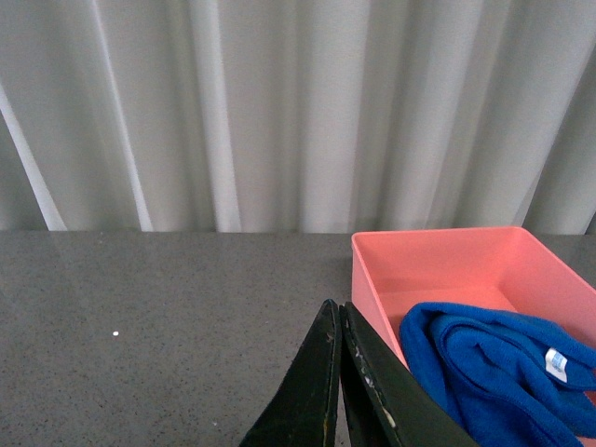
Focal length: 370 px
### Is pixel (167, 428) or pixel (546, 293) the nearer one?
Pixel (167, 428)

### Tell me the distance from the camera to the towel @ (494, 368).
About 36 cm

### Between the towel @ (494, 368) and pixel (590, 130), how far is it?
About 48 cm

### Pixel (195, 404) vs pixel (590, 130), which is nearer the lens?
Pixel (195, 404)

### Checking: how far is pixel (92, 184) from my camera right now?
About 65 cm

